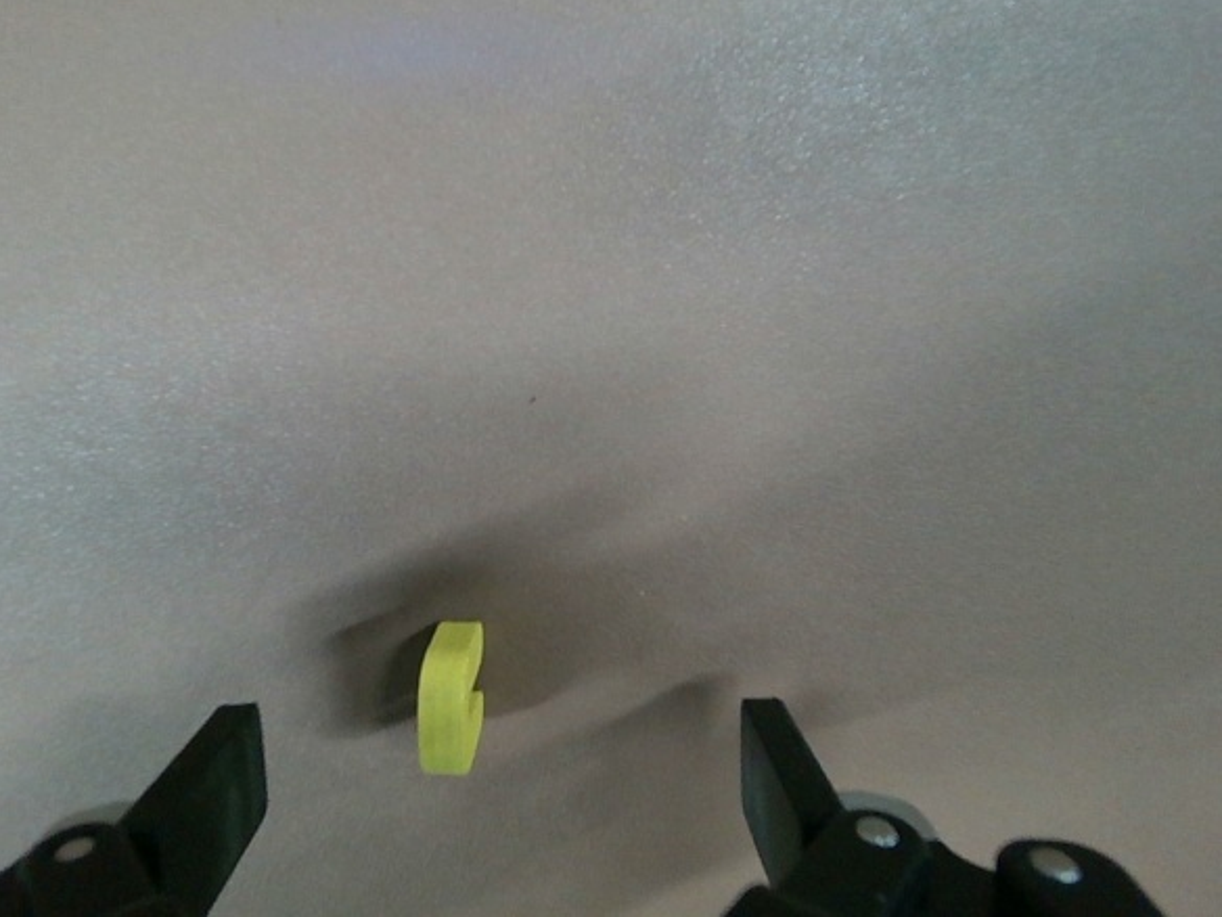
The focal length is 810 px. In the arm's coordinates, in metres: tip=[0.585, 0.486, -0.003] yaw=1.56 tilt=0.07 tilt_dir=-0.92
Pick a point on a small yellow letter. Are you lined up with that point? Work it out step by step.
Small yellow letter: at (448, 696)
Spot straight below the gripper: (503, 712)
Gap right in the picture ~ -0.007 m
Gap up in the picture ~ 0.017 m
Picture right, in the arm's axes = (cos(yaw), sin(yaw)) = (cos(1.56), sin(1.56)) = (0.011, 1.000)
Picture up, in the arm's axes = (-sin(yaw), cos(yaw)) = (-1.000, 0.011)
Move = gap right * picture right + gap up * picture up = -0.007 * (0.011, 1.000) + 0.017 * (-1.000, 0.011) = (-0.017, -0.007) m
Goal = tip + move = (0.585, 0.486) + (-0.017, -0.007) = (0.568, 0.479) m
Length of the move = sqrt((-0.017)**2 + (-0.007)**2) = 0.018 m
Lined up (within 0.02 m)? 0.018 < 0.02, so yes
